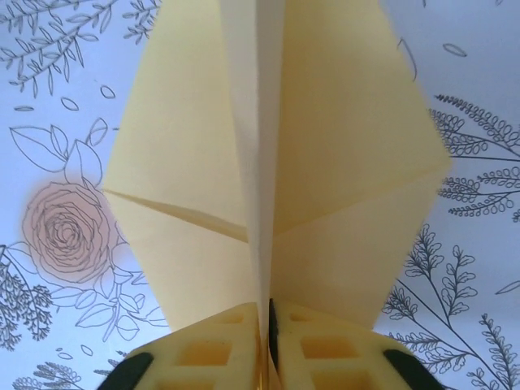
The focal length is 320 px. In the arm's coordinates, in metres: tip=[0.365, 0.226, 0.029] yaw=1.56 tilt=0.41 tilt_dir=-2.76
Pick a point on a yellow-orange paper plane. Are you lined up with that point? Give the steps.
Yellow-orange paper plane: pixel (187, 147)
Where the gripper would land: (273, 295)
Offset right in the image ≈ -0.027 m
Offset up in the image ≈ 0.051 m
Image right, in the arm's axes = (cos(yaw), sin(yaw)) = (cos(1.56), sin(1.56)) = (0.011, 1.000)
Image up, in the arm's axes = (-sin(yaw), cos(yaw)) = (-1.000, 0.011)
Move = offset right × image right + offset up × image up = -0.027 × (0.011, 1.000) + 0.051 × (-1.000, 0.011) = (-0.051, -0.026) m
Goal = tip + move = (0.365, 0.226) + (-0.051, -0.026) = (0.314, 0.200) m
Distance to move = √((-0.051)² + (-0.026)²) = 0.057 m
Lined up (within 0.02 m)? 0.057 ≥ 0.02, so no
